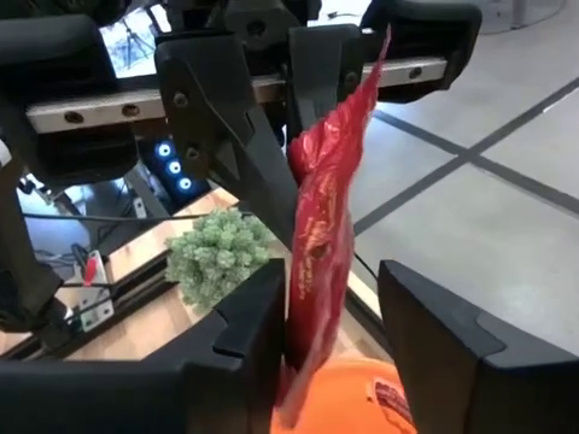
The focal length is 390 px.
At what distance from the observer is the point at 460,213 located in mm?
1651

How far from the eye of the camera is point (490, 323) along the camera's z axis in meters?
0.067

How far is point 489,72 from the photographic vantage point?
94.96 inches

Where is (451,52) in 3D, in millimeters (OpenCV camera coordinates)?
(71, -73, 169)

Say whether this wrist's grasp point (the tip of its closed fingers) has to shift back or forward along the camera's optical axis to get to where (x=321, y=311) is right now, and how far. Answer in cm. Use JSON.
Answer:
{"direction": "back", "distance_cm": 2.1}

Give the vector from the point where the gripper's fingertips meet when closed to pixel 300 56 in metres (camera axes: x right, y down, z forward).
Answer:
(-0.011, -0.074, 0.028)

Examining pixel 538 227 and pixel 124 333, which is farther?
pixel 538 227

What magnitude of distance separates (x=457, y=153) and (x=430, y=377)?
2075 mm

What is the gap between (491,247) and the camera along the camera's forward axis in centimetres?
147.8

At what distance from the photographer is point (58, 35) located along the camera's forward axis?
0.129m

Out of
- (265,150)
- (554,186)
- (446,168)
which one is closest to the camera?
(265,150)

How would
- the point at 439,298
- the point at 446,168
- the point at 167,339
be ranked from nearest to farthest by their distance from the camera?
the point at 439,298 < the point at 167,339 < the point at 446,168

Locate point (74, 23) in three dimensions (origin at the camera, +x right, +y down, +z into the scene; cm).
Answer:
(-7.2, -6.5, 13.3)

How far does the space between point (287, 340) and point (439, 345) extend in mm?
35

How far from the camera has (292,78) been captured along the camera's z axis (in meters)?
0.137

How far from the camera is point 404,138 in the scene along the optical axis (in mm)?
2191

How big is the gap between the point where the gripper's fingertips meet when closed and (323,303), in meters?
0.022

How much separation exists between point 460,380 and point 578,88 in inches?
101.12

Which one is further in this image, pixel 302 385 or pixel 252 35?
pixel 252 35

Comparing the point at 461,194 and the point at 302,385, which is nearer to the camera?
the point at 302,385

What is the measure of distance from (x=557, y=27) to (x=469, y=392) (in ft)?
10.937

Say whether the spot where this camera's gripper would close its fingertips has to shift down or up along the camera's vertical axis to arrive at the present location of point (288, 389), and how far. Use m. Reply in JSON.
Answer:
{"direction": "down", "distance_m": 0.022}

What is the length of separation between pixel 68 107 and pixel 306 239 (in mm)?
111

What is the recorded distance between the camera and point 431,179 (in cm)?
186.8

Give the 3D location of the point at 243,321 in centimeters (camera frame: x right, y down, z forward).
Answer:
(-0.8, 1.9, 7.2)

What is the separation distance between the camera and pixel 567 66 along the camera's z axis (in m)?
2.184

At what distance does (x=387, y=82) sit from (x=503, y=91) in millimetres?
2470
